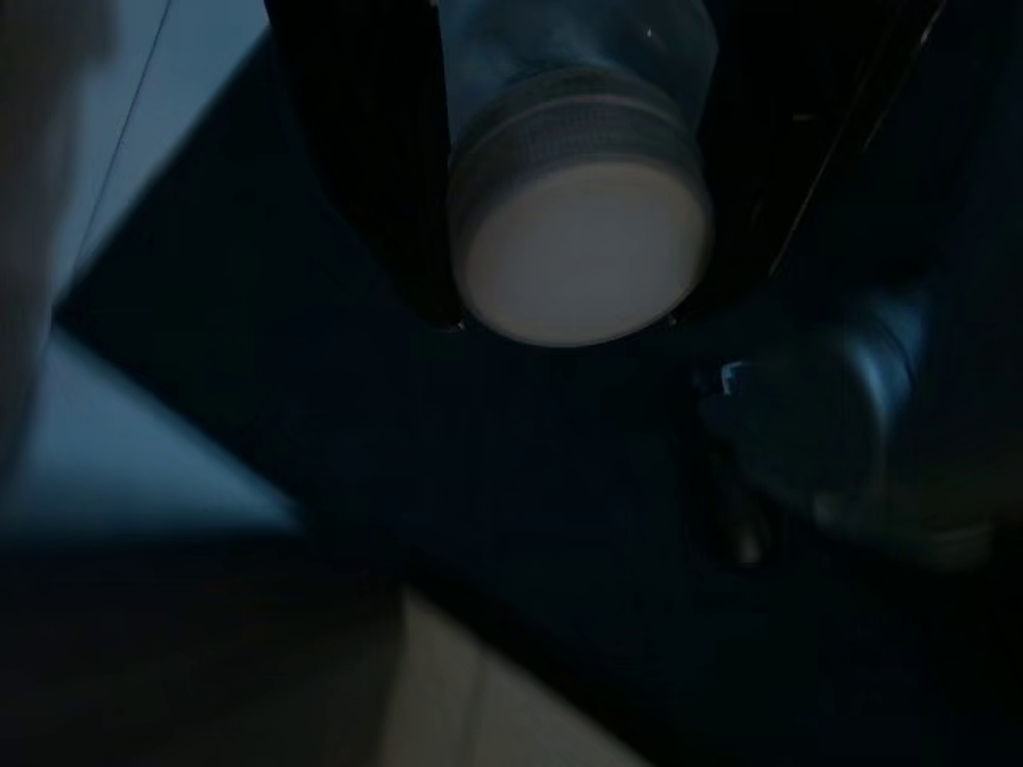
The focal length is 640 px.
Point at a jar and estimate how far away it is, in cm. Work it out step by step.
Location: (579, 222)
Edges: (451, 173), (700, 173)
Apparent span = 700 - 451 = 249 px
Actual span ≈ 2.9 cm
Depth = focal length × actual span / apparent span = 640 × 2.9 / 249 = 7.5 cm
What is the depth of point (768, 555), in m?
0.529
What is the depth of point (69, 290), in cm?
73.2
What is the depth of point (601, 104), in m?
0.068
